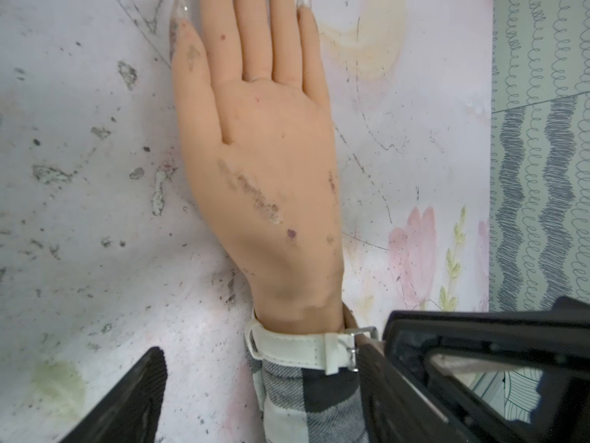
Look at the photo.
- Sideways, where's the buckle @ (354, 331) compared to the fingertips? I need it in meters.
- Just about 0.043 meters to the right.
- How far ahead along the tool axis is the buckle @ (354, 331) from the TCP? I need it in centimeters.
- Looks like 2.4 centimeters.
